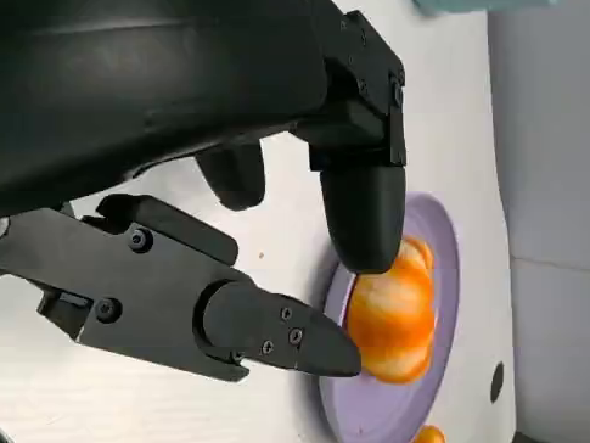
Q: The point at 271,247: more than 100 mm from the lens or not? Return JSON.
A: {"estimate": true}
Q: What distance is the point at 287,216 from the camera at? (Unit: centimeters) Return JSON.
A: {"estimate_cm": 26.9}
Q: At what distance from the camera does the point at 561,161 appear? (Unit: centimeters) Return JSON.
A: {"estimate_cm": 51.1}
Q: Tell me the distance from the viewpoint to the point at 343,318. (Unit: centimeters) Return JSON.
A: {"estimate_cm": 30.4}
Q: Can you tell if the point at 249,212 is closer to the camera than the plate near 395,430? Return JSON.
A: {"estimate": true}
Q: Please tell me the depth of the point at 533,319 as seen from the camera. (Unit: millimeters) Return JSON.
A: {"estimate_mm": 625}
